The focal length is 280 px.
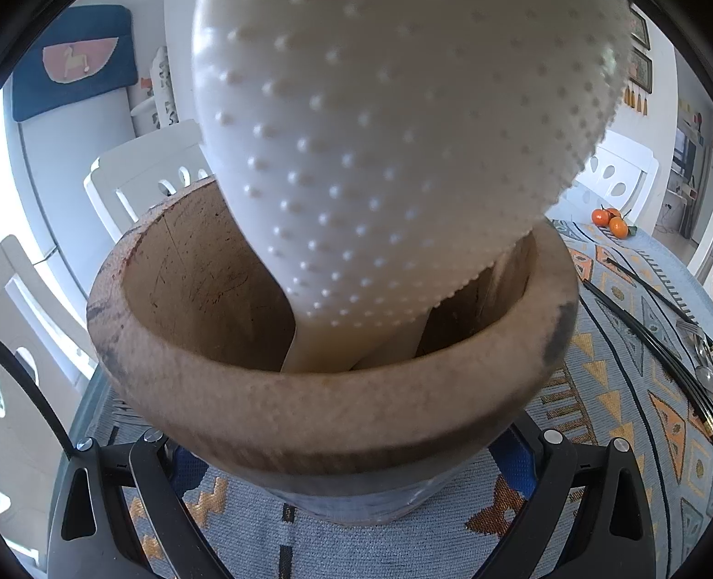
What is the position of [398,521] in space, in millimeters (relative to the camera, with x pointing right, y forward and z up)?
(19, 92, -101)

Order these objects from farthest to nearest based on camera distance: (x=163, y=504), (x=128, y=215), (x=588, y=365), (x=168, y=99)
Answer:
(x=168, y=99)
(x=128, y=215)
(x=588, y=365)
(x=163, y=504)

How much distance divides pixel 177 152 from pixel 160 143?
54 millimetres

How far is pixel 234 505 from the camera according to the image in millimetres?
96

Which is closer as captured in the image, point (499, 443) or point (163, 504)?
point (163, 504)

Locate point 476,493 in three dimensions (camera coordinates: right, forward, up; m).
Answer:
(0.057, 0.097, -0.095)

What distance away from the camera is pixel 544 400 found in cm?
12.8

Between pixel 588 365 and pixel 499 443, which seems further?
pixel 588 365

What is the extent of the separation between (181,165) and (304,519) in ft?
1.94

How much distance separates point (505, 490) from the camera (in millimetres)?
95

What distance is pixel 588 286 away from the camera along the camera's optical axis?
0.649 ft

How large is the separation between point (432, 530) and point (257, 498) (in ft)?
0.27

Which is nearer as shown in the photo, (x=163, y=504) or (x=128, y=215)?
(x=163, y=504)

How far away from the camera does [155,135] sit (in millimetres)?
357

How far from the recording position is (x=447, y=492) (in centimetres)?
10.0

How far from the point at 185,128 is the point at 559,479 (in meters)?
0.69

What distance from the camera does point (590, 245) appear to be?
0.837 feet

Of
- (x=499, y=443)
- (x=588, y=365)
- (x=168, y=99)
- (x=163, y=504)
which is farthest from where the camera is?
(x=168, y=99)

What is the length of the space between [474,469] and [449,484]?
0.01 m

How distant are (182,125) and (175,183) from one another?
146mm

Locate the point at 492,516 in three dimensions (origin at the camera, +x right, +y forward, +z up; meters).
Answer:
(0.063, 0.086, -0.103)

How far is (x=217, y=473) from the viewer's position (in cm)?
10.9

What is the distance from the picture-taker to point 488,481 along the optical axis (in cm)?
10.1
